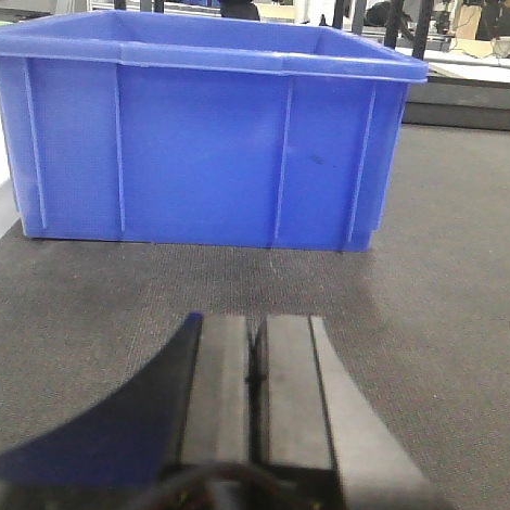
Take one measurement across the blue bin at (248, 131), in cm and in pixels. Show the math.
True span ≈ 32.3 cm
Endpoints: (1, 121), (398, 138)
Span in pixels = √((398 − 1)² + (138 − 121)²) = 397 px
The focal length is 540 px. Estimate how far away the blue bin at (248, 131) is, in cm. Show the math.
Depth = focal length × true span ÷ span in pixels = 540 × 32.3 ÷ 397 = 43.9 cm
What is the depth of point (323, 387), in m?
0.090
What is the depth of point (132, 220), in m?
0.464
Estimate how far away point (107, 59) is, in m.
0.388
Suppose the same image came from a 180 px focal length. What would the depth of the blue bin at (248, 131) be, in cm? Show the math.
Depth = focal length × true span ÷ span in pixels = 180 × 32.3 ÷ 397 = 14.6 cm
